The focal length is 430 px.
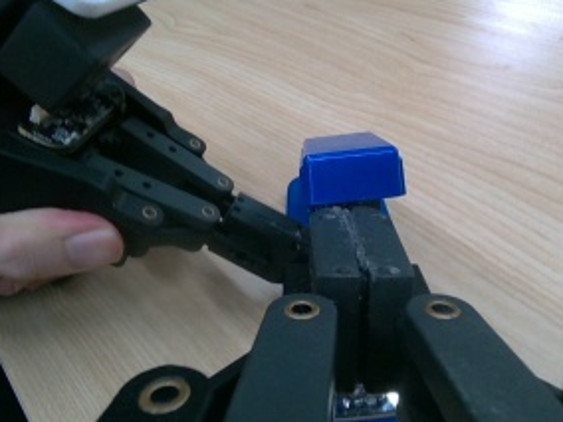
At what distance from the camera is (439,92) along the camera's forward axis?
29.4cm

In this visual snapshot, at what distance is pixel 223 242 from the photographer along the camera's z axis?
0.540 ft

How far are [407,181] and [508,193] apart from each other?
0.053 meters

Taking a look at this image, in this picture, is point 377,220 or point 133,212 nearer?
point 377,220

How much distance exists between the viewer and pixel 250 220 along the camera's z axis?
0.548ft

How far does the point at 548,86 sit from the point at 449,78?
0.066 metres

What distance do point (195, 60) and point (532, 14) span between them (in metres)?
0.292

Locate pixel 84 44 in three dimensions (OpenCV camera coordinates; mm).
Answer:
(-52, -44, 119)

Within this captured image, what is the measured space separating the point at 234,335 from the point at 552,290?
0.139 meters

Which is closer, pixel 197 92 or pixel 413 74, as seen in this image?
pixel 413 74

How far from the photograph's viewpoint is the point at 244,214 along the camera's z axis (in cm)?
16.7

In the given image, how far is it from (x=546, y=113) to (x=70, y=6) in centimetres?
26.9

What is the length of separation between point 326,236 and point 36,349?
16.6cm

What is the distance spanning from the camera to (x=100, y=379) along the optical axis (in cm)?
18.2

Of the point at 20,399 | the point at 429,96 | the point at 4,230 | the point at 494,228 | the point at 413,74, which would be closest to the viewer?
the point at 4,230

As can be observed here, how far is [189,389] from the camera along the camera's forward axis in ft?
0.192

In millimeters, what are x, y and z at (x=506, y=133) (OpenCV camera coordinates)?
(138, -47, 255)

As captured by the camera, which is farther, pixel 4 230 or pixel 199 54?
pixel 199 54

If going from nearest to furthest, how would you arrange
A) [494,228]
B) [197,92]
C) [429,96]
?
[494,228]
[429,96]
[197,92]

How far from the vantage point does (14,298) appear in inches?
8.67

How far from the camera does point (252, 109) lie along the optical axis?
0.308 metres

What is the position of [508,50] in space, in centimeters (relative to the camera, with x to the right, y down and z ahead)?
(17.6, -12.4, 32.2)

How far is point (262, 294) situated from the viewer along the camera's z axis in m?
0.199
